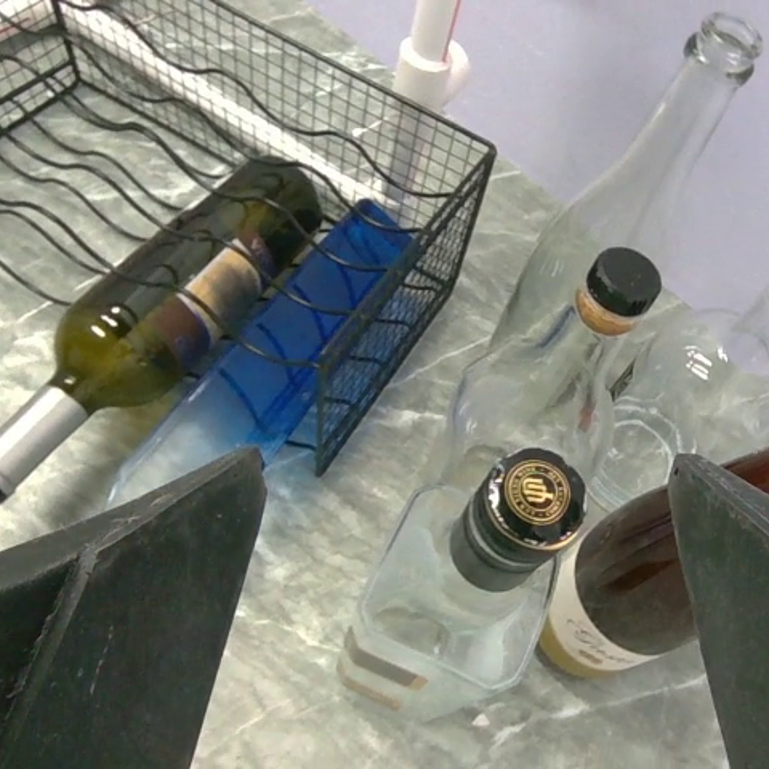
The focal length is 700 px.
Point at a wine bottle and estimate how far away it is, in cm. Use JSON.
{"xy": [140, 329], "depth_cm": 40.6}
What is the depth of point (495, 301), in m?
0.579
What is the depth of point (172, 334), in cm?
41.4
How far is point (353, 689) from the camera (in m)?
0.372
